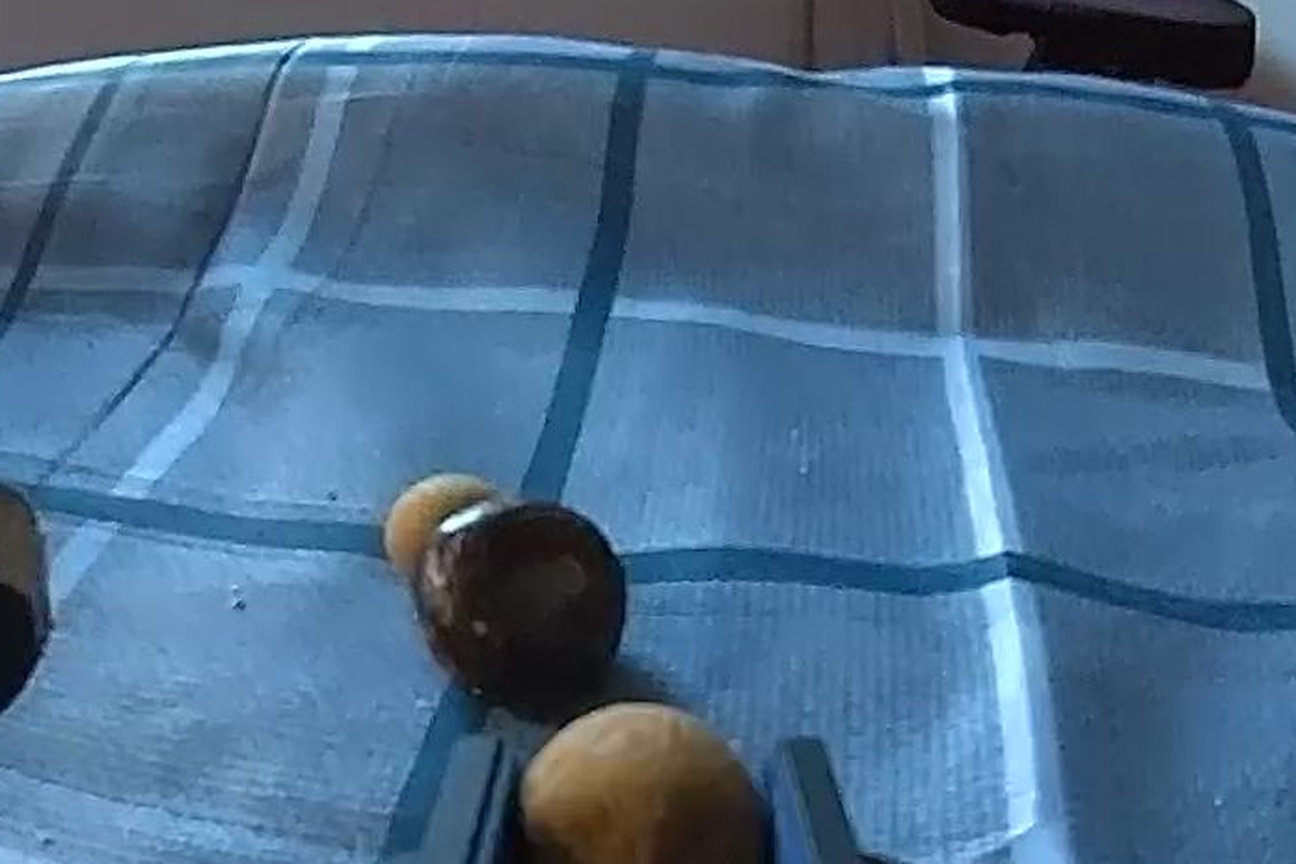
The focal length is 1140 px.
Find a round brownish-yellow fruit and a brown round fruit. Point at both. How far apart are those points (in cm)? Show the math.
Round brownish-yellow fruit: at (637, 810), depth ≈ 10.6 cm
Brown round fruit: at (524, 593), depth ≈ 20.8 cm
Gap across the image ≈ 2.3 cm
Depth gap = 20.8 − 10.6 = 10.2 cm
Total distance = √(gap across the image² + depth gap²) = √(2.3² + 10.2²) = 10.5 cm
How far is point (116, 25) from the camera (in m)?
1.190
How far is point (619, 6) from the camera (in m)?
1.883
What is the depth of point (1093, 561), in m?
0.238
